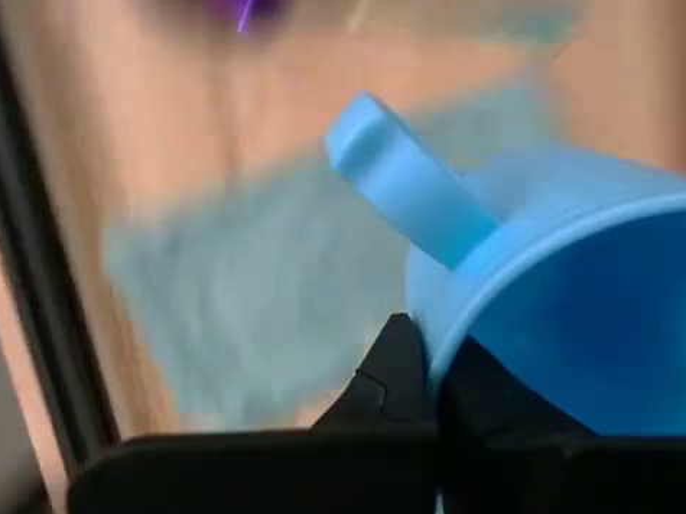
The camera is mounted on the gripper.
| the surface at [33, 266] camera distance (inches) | 9 |
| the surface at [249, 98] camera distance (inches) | 9 |
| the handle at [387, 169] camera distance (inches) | 3 |
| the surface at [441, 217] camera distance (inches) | 3 |
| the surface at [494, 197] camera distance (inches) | 4 |
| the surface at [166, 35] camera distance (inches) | 9 |
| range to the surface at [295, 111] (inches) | 9 |
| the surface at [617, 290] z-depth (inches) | 5 |
